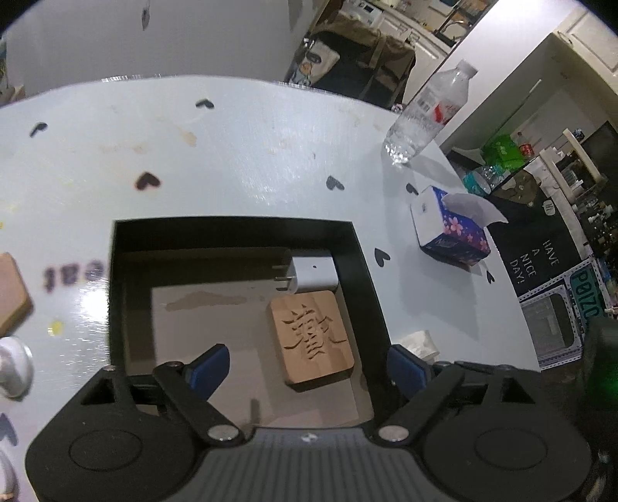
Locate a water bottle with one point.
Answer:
(425, 112)

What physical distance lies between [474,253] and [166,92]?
20.44 inches

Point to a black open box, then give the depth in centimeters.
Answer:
[359,266], 24.2 centimeters

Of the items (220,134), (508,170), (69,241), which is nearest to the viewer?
(69,241)

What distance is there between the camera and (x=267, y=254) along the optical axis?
10.45 inches

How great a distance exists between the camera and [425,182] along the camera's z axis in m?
0.474

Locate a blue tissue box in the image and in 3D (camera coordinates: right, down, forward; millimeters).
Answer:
(450, 227), at (189, -73, 346)

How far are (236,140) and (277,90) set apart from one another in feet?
0.577

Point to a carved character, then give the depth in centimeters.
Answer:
[313, 342], 24.0 centimeters

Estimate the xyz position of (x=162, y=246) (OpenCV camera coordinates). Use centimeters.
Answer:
(-11.6, -2.8, 20.8)

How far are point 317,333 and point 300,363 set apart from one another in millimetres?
31

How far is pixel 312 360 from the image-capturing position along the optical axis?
234 mm

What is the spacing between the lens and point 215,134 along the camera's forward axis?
32.2cm

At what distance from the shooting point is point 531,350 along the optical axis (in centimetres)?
42.6

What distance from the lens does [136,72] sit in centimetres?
66.5

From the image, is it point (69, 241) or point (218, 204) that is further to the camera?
point (218, 204)

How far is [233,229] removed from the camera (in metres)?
0.217

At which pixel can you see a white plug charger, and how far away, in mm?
[309,275], 257 mm

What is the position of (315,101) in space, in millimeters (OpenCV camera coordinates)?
(13, -325, 445)

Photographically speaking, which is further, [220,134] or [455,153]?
[455,153]

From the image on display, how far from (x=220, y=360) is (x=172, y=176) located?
23.9 centimetres

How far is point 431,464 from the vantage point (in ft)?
0.155
